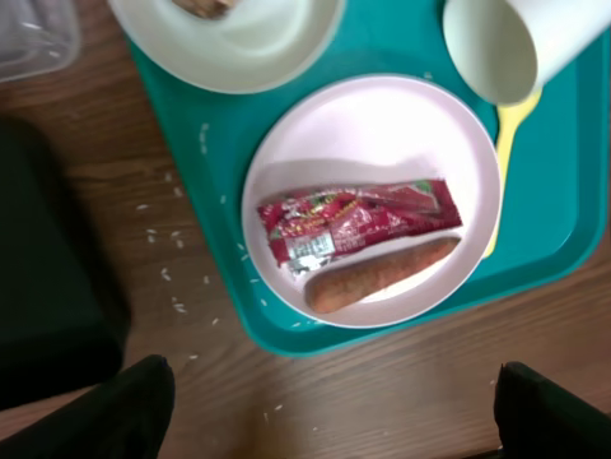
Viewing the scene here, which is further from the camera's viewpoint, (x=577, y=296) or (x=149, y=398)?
(x=577, y=296)

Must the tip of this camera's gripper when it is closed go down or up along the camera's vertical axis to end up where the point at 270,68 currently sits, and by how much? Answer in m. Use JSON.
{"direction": "up", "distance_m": 0.131}

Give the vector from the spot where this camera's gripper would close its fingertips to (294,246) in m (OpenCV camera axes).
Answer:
(-0.013, -0.022, 0.192)

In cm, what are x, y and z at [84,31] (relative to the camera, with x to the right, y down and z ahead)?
(-13.2, -11.9, 25.6)

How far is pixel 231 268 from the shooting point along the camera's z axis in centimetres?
30.2

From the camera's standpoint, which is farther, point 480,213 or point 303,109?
point 480,213

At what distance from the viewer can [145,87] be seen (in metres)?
0.26

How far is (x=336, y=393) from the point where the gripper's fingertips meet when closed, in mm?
306

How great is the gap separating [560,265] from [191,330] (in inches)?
12.37

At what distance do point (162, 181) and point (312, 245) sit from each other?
11.2 cm

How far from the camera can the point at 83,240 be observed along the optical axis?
28.5 centimetres

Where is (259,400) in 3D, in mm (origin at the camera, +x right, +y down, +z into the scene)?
(-41, 153, 371)

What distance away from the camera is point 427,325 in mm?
360

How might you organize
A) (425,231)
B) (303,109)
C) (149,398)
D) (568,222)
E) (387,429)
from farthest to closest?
(387,429) → (568,222) → (425,231) → (303,109) → (149,398)

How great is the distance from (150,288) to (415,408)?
269 millimetres

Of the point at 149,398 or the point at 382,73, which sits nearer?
the point at 149,398

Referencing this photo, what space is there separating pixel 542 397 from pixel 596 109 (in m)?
0.30

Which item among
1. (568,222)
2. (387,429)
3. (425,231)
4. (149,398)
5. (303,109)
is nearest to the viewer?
(149,398)

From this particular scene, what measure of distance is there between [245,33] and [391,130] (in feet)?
0.37

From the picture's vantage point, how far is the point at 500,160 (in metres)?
0.30

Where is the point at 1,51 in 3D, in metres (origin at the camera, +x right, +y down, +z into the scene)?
(-0.176, -0.103, 0.252)

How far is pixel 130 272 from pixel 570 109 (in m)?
0.35

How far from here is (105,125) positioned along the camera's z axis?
0.28 metres

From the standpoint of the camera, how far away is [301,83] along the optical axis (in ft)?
0.90

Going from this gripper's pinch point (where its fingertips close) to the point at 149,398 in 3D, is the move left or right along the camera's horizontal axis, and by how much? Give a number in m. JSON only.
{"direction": "left", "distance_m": 0.038}

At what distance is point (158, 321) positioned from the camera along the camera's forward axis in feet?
1.09

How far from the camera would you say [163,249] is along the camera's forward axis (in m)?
0.31
